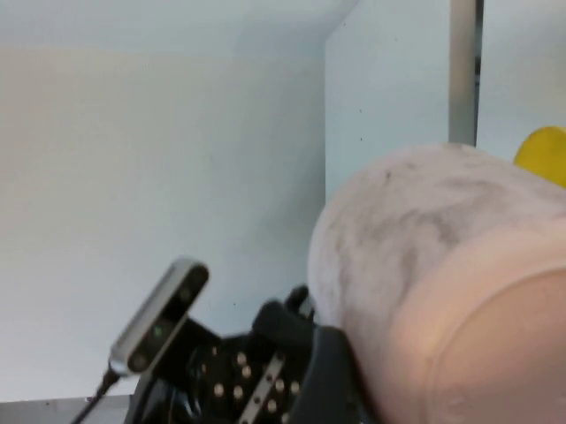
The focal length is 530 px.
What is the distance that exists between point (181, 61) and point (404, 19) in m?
0.631

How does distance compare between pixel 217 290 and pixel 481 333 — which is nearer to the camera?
pixel 481 333

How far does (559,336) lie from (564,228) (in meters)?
0.021

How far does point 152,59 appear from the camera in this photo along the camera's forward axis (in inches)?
49.88

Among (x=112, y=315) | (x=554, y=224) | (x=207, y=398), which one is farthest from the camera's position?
(x=112, y=315)

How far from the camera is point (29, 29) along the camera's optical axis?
1.155 meters

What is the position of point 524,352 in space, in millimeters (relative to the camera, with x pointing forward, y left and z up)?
(100, -45, -24)

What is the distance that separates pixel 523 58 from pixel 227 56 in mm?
901

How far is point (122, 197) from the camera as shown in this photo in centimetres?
126.3

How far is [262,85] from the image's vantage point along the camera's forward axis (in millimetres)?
1342

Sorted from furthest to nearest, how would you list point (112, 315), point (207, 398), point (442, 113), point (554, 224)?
point (112, 315)
point (442, 113)
point (207, 398)
point (554, 224)

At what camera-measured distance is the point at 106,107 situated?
1.246 m

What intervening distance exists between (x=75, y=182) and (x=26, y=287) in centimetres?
26.2

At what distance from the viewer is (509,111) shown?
0.545 m

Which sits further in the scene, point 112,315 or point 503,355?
point 112,315

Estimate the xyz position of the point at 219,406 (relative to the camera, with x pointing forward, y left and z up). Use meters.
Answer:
(0.331, 0.038, -0.113)

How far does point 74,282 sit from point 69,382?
232 mm

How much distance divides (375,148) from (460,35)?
0.281 meters

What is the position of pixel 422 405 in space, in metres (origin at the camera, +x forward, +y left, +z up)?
(0.101, -0.026, -0.034)

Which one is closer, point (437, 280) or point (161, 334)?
point (437, 280)

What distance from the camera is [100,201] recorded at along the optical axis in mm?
1251

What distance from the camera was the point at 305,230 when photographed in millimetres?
1371

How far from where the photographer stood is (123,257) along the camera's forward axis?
1.265m
